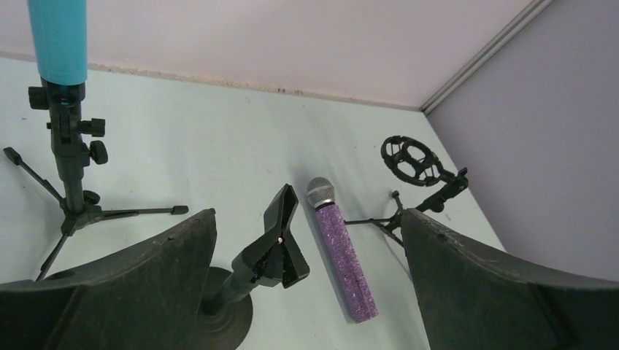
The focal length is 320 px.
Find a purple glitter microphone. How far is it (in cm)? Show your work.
Pixel: (321, 191)
Endpoints: (315, 178), (366, 320)
Size in the image = √((366 − 315)² + (320 − 178)²) = 151 px
Real size ≈ 23.5 cm
Distance = focal length × real size / size in the image = 320 × 23.5 / 151 = 49.8 cm
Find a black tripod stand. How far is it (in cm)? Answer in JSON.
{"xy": [55, 98], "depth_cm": 24.3}
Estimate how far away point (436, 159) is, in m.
0.486
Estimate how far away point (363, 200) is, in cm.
62.9
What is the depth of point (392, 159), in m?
0.455
